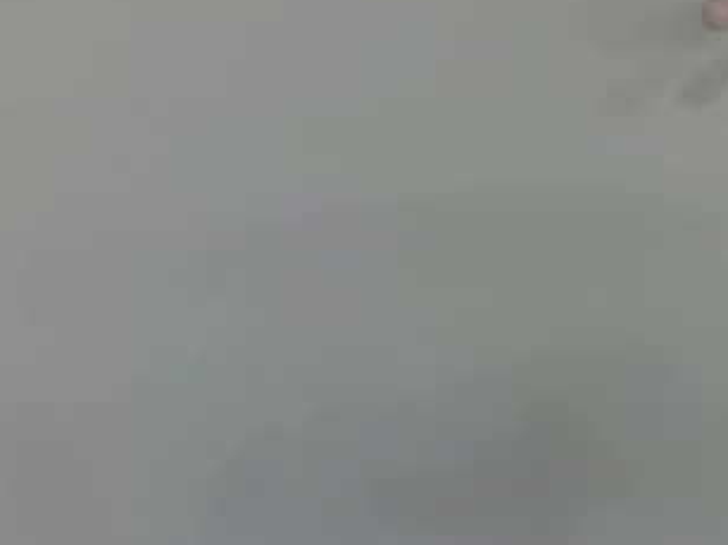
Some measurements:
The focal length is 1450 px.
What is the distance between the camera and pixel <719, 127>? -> That's 0.551 metres.
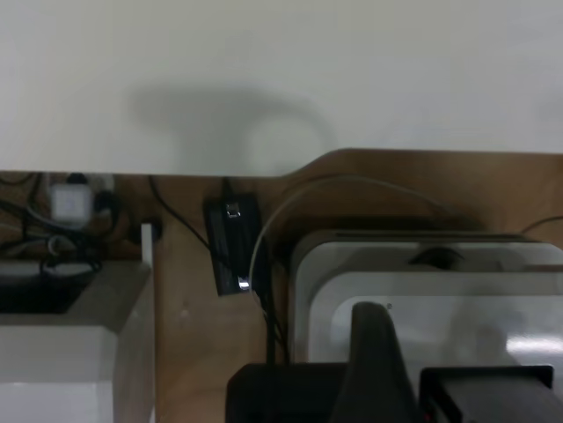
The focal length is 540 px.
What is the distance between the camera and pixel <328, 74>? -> That's 0.418 metres.
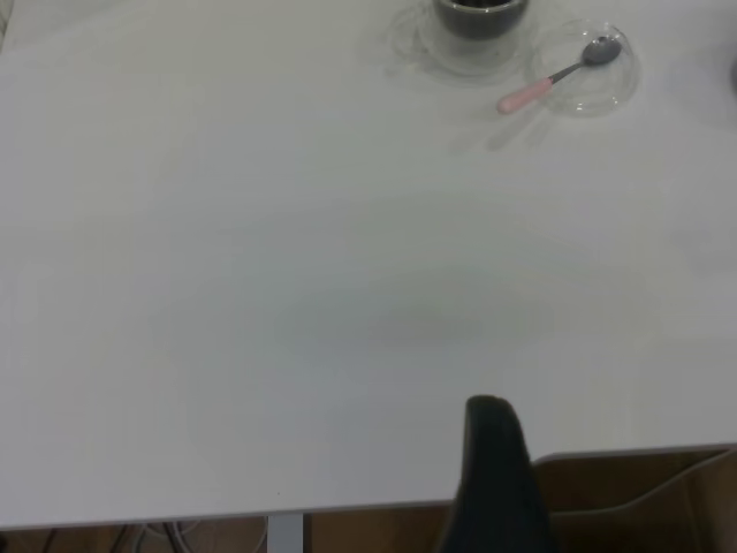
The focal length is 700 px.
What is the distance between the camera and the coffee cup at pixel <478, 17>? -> That's 0.529 metres.
